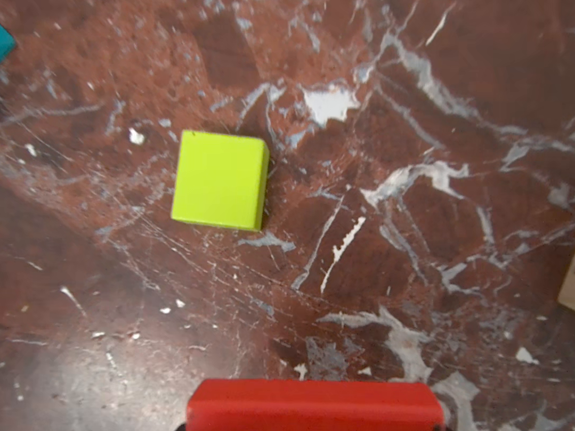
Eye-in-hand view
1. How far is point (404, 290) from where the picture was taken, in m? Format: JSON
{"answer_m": 0.137}
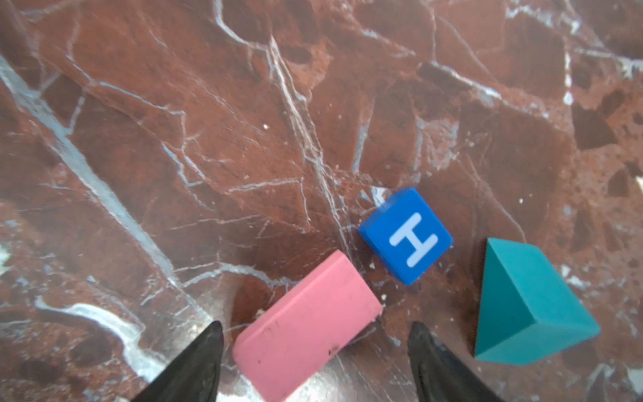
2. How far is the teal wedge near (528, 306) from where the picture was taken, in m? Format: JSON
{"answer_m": 0.096}
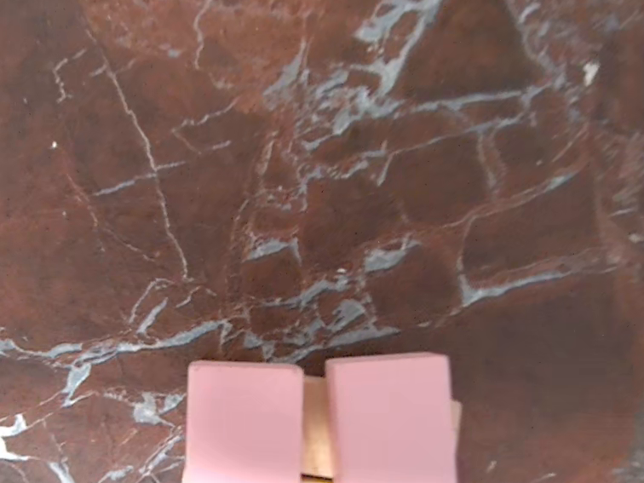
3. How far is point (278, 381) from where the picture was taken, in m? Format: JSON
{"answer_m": 0.145}
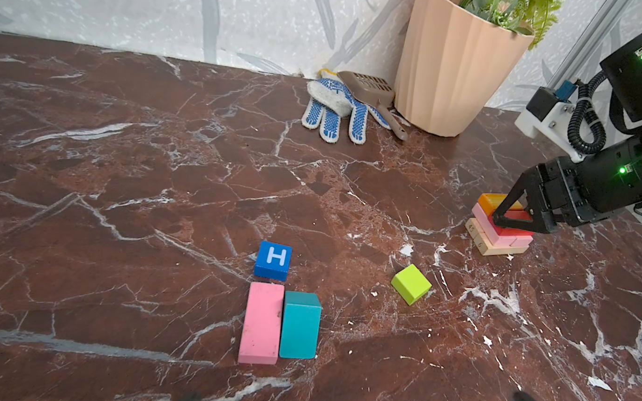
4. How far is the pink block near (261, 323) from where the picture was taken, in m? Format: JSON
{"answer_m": 0.258}
